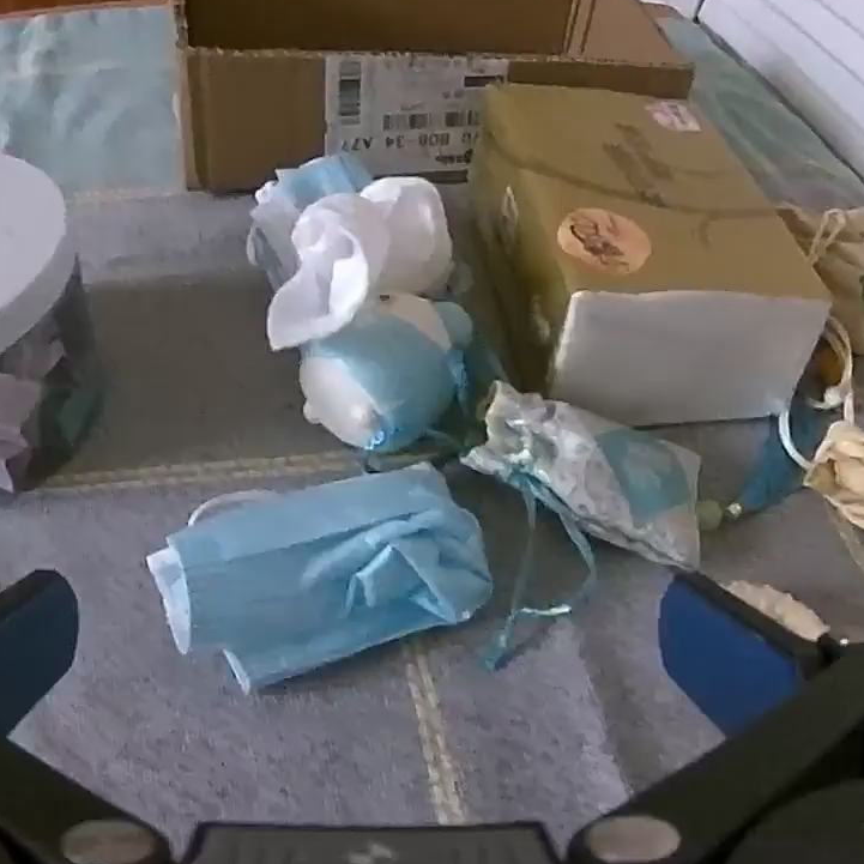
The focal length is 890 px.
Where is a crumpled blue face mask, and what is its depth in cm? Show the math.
Position in the image: (327, 572)
Edges: (166, 619), (475, 515)
Size in the image = √((475 − 166)² + (619 − 515)²) = 326 px
Actual size ≈ 8.3 cm
Distance = focal length × actual size / size in the image = 890 × 8.3 / 326 = 22.7 cm
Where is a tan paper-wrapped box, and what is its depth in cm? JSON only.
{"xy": [645, 260], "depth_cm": 26.3}
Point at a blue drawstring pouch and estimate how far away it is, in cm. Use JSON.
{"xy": [579, 482], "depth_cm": 24.8}
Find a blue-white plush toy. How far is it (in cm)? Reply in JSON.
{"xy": [381, 368], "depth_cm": 25.4}
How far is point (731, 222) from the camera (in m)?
0.282
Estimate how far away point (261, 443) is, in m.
0.281
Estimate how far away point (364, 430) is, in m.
0.258
